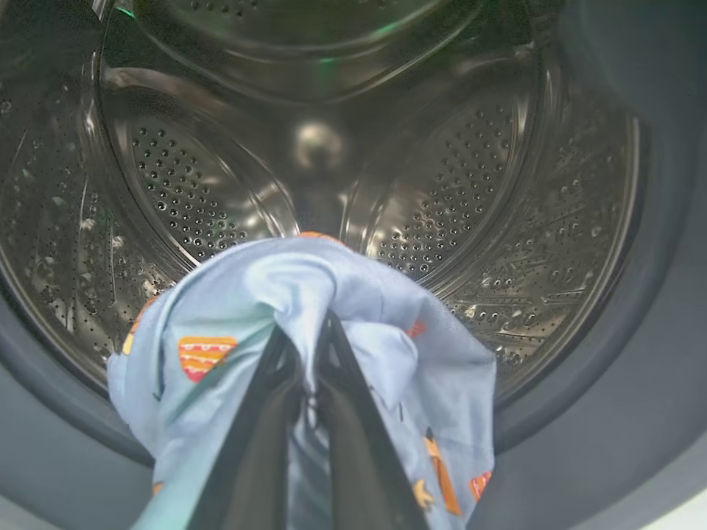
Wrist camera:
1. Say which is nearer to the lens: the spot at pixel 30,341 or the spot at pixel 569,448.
the spot at pixel 569,448
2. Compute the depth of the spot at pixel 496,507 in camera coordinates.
173 mm
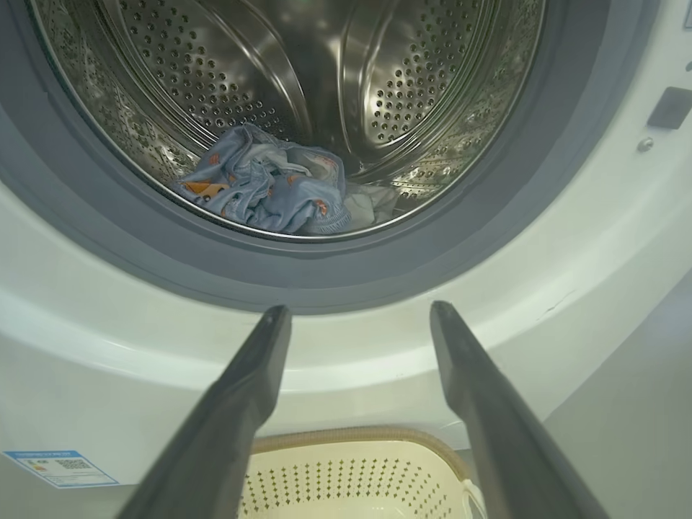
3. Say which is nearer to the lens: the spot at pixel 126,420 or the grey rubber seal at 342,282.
the grey rubber seal at 342,282
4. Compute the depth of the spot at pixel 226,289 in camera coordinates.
245 mm
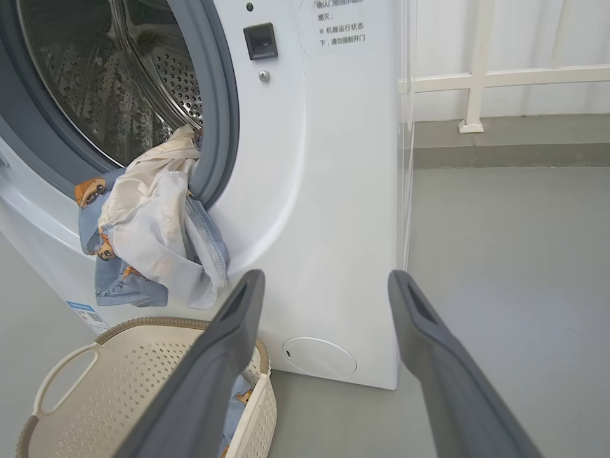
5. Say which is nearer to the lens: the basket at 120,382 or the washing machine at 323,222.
the washing machine
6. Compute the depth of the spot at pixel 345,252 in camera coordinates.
281 mm
